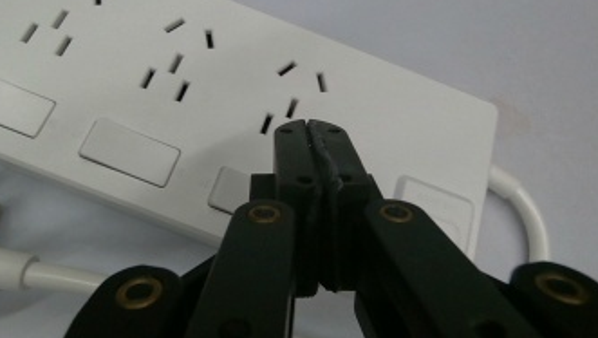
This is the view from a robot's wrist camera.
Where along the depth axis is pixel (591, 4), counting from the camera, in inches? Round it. 9 inches.
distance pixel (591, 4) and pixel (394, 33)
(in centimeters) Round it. 12 centimeters.
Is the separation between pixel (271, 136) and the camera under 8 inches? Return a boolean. True
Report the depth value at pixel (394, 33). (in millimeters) 186 millimeters.
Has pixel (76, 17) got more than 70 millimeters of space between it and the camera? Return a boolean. True
